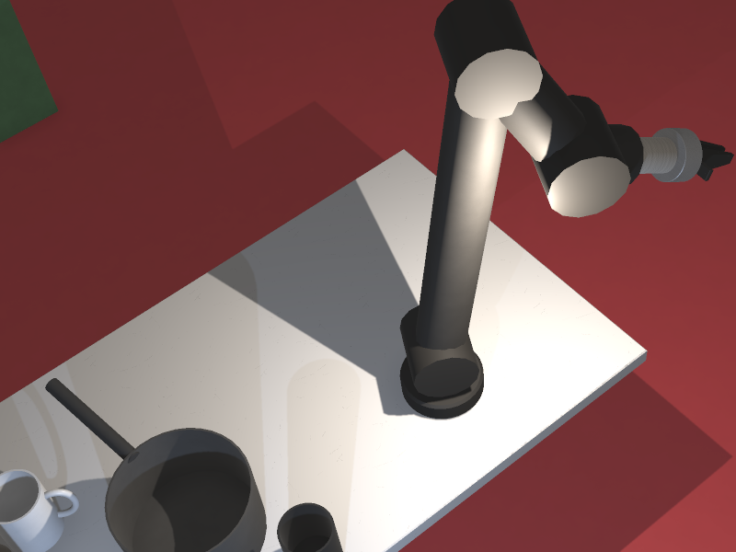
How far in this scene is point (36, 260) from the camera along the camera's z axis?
295.6cm

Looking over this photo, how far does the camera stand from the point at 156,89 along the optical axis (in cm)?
334.2

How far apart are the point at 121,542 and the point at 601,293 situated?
152.4 cm

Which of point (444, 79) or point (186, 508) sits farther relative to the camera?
point (444, 79)

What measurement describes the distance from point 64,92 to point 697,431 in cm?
211.1

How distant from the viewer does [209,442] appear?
1547mm

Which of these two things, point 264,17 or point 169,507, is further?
point 264,17

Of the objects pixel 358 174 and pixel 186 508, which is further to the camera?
pixel 358 174

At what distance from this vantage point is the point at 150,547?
1.546 m

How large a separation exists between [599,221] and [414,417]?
4.397 ft

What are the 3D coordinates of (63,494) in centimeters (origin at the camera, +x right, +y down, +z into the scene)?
(-42.1, 30.2, 152.9)

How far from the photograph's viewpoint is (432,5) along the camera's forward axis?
3444 millimetres

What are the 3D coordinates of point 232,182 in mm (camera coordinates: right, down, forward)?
(-375, -258, 3057)

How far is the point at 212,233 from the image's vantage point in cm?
294.6

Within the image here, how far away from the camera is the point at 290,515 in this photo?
57.64 inches

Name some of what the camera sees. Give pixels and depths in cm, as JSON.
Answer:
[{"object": "pot", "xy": [177, 488], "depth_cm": 160.1}]

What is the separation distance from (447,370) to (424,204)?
435 mm

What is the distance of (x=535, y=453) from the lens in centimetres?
242.6
